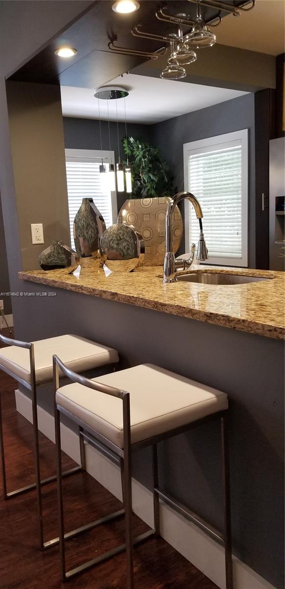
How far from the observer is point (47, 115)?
9.35 ft

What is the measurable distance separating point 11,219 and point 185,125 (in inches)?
152

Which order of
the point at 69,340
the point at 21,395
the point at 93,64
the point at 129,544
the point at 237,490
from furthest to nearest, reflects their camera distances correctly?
the point at 21,395
the point at 93,64
the point at 69,340
the point at 237,490
the point at 129,544

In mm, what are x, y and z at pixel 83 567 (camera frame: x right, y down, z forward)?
(-208, 950, 1613)

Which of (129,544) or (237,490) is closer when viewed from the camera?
(129,544)

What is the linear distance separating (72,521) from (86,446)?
38 cm

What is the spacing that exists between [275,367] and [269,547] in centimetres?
53

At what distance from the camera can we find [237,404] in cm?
138

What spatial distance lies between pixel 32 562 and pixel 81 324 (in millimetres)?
1025

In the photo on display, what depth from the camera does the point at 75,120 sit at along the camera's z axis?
6.04m

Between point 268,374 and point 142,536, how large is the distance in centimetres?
90

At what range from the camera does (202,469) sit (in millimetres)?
1539

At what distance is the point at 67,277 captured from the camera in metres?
2.34

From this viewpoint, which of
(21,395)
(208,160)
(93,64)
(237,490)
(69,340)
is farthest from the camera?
(208,160)

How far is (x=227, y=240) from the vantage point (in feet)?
18.6

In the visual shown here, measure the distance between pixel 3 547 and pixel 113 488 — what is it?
1.65 ft

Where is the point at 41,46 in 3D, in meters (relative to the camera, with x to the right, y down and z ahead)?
(-0.49, -1.20, 2.26)

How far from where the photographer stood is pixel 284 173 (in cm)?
421

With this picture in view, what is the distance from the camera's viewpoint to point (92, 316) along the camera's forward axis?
7.08 feet

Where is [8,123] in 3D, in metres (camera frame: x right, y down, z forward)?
(-0.79, -1.00, 2.72)

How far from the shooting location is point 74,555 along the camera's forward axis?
5.54ft
